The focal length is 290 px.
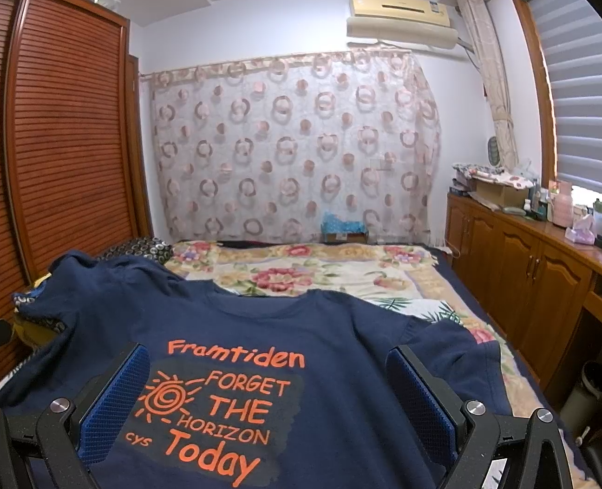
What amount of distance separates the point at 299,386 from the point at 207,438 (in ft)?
0.38

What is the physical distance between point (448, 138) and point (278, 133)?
1.34m

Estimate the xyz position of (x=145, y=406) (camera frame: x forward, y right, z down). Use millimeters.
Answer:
(241, -165, 176)

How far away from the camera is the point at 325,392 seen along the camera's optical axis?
0.917 feet

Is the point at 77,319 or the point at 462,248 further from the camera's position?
the point at 462,248

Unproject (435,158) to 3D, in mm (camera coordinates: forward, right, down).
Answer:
(2000, 1067, -681)

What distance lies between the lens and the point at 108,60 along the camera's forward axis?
0.94 metres

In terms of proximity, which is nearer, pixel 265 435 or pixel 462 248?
pixel 265 435

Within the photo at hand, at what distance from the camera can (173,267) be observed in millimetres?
1294

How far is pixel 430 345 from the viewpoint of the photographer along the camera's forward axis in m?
0.32

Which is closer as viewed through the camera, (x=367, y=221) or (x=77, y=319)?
(x=77, y=319)

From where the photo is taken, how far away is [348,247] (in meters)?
1.54

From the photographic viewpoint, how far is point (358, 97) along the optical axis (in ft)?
6.34

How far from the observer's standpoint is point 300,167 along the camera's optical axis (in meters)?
2.12

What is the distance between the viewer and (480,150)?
1.97 metres

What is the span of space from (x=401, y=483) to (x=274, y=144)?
215.3 centimetres

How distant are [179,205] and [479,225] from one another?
2.28 metres

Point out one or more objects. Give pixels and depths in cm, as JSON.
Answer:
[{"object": "floral bedspread", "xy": [322, 271], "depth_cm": 129.3}, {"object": "navy T-shirt", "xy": [322, 420], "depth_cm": 24.4}]
